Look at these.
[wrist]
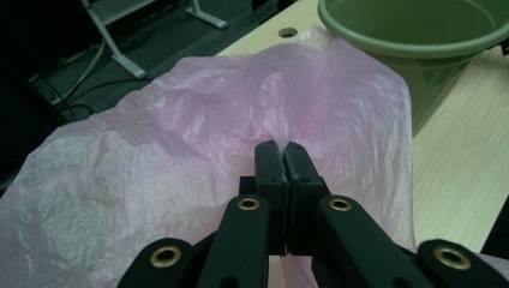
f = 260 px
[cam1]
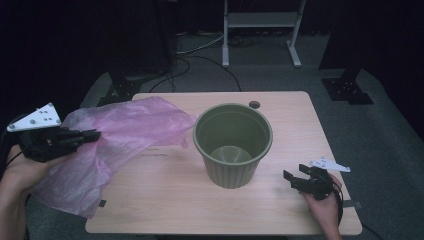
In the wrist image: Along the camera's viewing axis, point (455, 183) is thirty-seven centimetres out.
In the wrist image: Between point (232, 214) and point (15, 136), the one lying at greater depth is point (15, 136).
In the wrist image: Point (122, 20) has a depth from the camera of two hundred nine centimetres.
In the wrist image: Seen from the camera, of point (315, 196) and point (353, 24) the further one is point (353, 24).
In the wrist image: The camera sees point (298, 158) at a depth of ten centimetres.
